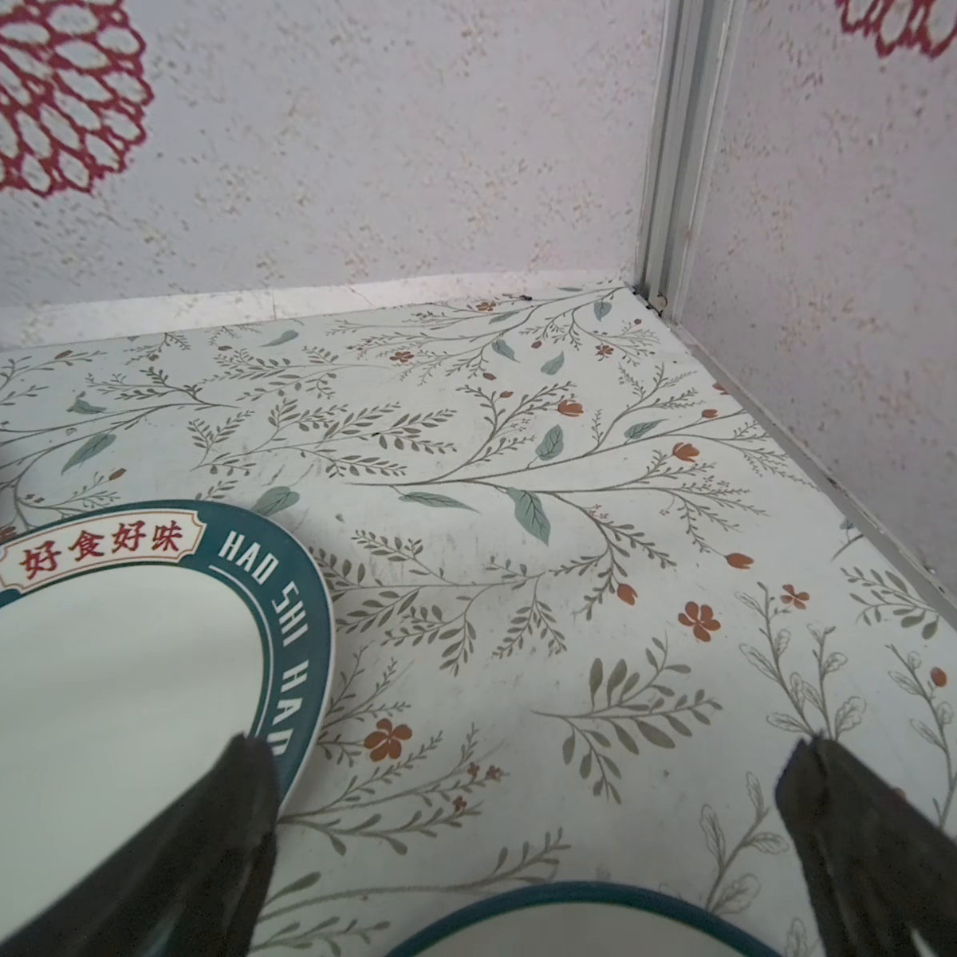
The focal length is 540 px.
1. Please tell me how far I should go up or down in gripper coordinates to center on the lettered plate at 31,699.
6.6 centimeters down
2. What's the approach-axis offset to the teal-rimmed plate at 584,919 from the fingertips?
About 1.2 centimeters
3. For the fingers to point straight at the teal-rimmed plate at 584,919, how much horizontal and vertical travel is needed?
1.1 centimeters to the right, 7.2 centimeters down
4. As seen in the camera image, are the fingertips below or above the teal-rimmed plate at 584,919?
Above
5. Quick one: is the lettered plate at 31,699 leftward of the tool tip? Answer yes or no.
Yes
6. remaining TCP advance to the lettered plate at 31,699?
About 7.3 centimeters
